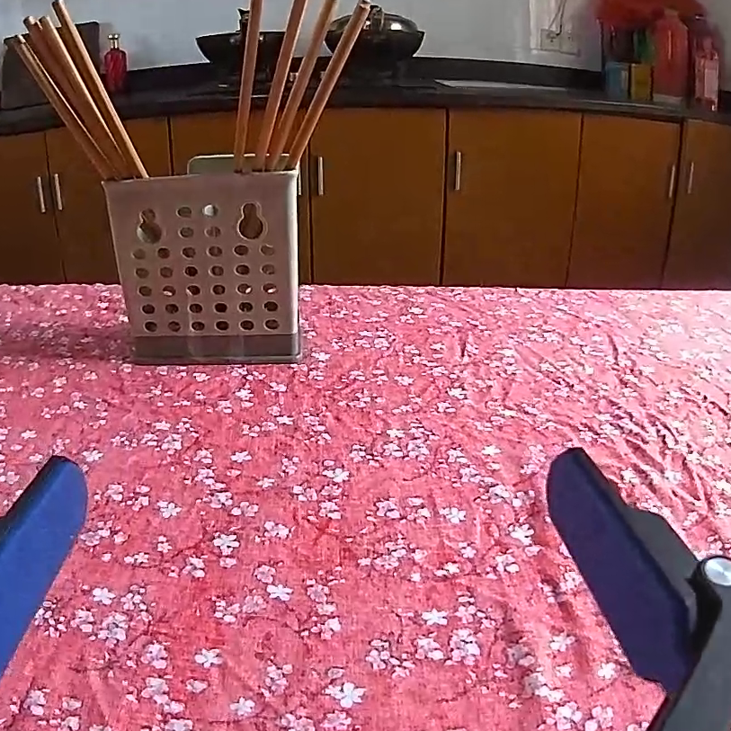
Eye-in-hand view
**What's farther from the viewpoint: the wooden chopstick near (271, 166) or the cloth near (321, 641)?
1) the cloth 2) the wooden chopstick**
2

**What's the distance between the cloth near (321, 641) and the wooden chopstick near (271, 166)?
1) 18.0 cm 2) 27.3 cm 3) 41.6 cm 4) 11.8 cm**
2

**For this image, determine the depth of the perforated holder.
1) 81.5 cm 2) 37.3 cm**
2

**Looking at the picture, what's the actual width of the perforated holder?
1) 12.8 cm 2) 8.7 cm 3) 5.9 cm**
1

